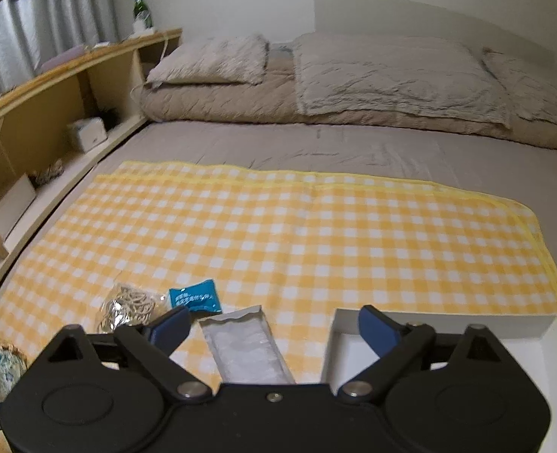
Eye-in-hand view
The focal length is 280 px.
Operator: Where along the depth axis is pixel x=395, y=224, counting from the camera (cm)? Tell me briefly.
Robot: The distance between the lens and pixel x=395, y=224 is 43.3 cm.
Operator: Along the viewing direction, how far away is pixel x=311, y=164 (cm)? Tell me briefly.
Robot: The range from the camera to pixel x=311, y=164 is 59.1 cm.
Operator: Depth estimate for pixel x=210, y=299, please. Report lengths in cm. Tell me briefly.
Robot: Pixel x=210, y=299 is at a depth of 34.9 cm.
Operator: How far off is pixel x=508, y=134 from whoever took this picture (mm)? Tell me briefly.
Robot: Pixel x=508, y=134 lies at roughly 642 mm from the camera.
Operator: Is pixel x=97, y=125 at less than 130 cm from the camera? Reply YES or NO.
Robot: YES
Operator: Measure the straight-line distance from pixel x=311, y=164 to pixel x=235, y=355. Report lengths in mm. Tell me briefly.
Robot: Measured point to point, pixel x=311, y=164 and pixel x=235, y=355 are 431 mm apart.
